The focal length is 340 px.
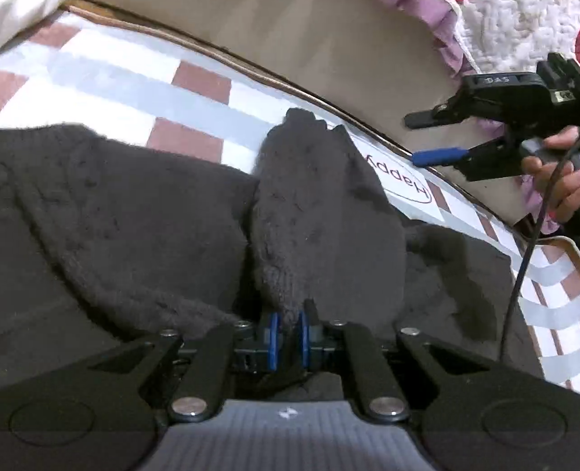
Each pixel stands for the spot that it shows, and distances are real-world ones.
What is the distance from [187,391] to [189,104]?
31.0 centimetres

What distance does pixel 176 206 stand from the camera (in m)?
0.18

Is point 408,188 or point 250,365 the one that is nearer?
point 250,365

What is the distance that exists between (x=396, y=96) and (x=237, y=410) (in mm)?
547

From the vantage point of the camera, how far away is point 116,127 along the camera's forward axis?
24.4 cm

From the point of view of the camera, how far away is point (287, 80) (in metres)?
0.48

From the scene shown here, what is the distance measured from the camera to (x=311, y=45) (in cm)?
43.6

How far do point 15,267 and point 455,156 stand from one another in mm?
374

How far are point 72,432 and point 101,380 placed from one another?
18 millimetres

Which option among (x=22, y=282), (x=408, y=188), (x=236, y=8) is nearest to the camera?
(x=22, y=282)

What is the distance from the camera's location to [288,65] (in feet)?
1.51

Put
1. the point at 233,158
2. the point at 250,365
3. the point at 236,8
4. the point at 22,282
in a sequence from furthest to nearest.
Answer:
the point at 236,8 → the point at 233,158 → the point at 22,282 → the point at 250,365

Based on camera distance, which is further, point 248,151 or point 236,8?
point 236,8

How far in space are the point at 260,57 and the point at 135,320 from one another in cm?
43.4

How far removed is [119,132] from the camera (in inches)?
9.57

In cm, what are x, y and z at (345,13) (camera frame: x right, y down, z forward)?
(8.0, -31.4, 39.5)

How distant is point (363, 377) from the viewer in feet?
0.23

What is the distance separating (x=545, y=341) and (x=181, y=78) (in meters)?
0.80

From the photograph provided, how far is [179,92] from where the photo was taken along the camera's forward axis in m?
0.32

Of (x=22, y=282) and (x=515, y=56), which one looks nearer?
(x=22, y=282)

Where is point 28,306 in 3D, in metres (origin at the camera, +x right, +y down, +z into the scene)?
(-0.128, 0.035, 0.125)

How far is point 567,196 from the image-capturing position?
0.22 metres

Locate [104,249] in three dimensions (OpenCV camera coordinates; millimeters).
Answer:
(-94, 7, 151)
